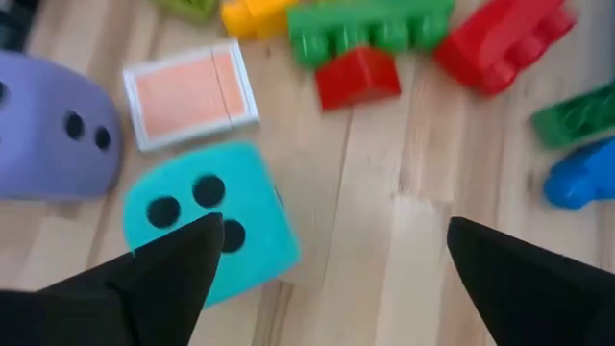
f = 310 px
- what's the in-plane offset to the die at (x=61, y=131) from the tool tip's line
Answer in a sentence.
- Slide 155mm left and 16mm up.
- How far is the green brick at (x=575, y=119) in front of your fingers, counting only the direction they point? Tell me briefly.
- About 136mm, forward only.
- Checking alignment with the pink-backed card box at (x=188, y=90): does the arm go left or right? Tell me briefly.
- Left for the pink-backed card box at (x=188, y=90).
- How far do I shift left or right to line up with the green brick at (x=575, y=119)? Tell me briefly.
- 188mm right, roughly.
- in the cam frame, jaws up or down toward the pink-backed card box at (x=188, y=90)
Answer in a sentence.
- Go up.
